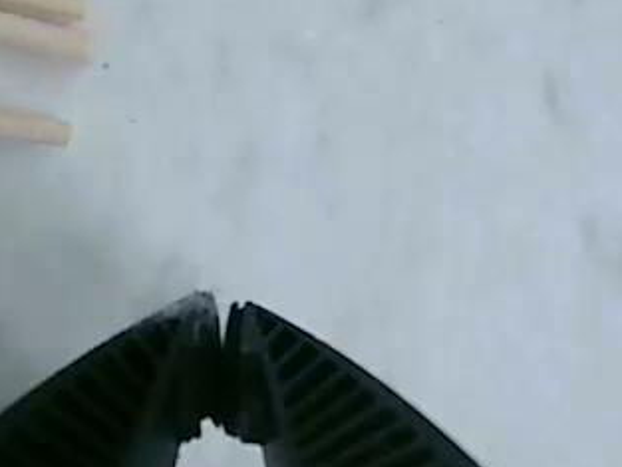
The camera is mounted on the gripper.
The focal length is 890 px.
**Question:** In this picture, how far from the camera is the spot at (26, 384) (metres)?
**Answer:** 0.138 m

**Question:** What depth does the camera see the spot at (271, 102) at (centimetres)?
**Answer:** 15.6 cm

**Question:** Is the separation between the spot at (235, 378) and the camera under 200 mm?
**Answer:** yep

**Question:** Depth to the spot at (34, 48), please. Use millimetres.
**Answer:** 140 mm

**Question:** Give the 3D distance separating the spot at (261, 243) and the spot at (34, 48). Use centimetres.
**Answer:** 4.9 cm

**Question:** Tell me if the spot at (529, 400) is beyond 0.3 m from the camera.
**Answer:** nope

